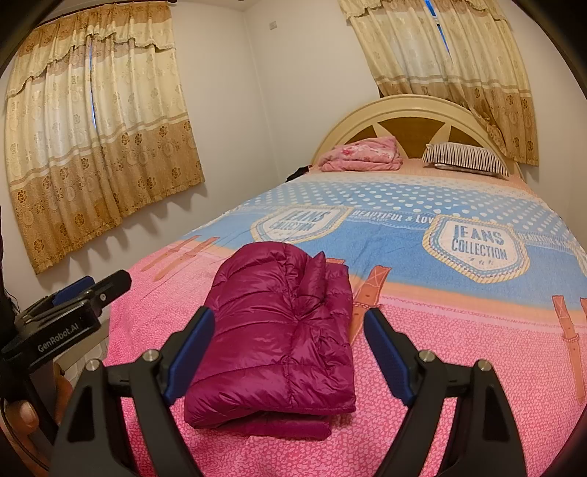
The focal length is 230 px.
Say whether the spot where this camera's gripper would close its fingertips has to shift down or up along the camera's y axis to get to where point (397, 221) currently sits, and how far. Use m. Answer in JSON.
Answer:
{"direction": "up", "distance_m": 0.124}

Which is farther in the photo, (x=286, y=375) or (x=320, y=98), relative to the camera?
(x=320, y=98)

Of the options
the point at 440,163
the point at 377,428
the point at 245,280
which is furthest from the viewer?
the point at 440,163

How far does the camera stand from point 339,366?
19.5cm

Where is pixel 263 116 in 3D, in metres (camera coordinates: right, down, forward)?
(-0.246, -1.444, 2.118)

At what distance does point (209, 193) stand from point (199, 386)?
5.957 feet

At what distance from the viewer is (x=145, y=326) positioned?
415 millimetres

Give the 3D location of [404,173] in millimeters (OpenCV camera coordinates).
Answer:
(712, -464, 1170)

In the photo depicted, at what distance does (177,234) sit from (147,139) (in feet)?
2.57

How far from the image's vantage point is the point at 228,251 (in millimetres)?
664

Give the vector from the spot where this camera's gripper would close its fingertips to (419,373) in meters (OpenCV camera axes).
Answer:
(0.050, 0.011, -0.063)

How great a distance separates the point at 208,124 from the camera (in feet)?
5.40

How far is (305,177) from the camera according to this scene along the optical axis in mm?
1459

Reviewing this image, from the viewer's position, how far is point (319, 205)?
88.2 centimetres

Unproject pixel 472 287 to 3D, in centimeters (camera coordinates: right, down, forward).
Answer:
(36.2, 7.4, 32.2)

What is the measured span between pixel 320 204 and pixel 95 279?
1519mm

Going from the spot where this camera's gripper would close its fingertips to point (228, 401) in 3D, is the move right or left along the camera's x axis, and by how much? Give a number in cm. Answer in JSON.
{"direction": "left", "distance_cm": 5.9}

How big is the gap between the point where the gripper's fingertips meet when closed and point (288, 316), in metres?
0.16

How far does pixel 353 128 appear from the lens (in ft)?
5.49

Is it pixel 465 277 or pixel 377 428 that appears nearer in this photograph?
pixel 377 428

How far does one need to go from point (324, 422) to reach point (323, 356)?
85 millimetres

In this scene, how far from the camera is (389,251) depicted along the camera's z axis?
1.631ft

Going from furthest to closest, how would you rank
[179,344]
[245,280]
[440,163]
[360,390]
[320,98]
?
1. [320,98]
2. [440,163]
3. [245,280]
4. [360,390]
5. [179,344]

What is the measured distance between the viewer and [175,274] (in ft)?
1.95

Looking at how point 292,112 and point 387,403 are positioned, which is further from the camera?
point 292,112

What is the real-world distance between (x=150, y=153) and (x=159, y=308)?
4.343 ft

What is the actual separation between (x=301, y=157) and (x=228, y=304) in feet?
7.02
